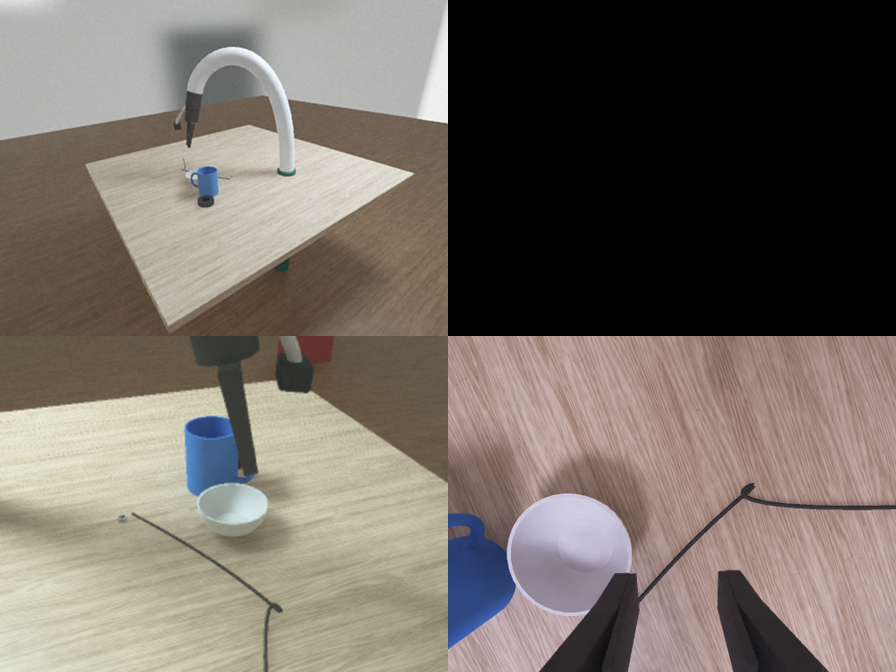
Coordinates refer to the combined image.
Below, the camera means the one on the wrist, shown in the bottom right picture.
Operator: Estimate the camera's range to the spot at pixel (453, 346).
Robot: 231 mm
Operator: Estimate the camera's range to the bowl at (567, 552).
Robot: 240 mm
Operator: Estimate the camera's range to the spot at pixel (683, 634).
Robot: 250 mm
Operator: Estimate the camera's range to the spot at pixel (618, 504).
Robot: 241 mm
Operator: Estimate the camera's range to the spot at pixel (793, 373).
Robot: 234 mm
